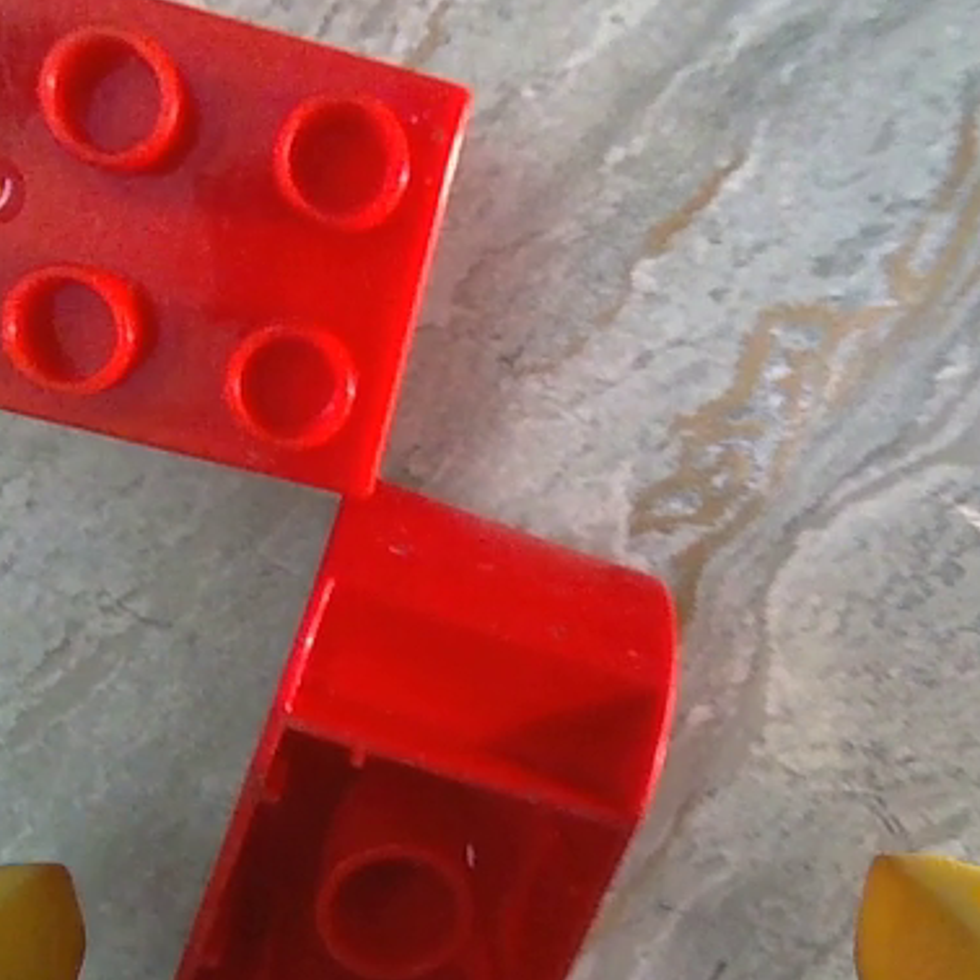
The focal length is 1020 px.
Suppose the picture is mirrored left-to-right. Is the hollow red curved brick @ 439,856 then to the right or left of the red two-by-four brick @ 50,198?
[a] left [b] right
[a]
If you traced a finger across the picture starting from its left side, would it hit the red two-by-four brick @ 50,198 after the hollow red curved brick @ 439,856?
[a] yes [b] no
[b]
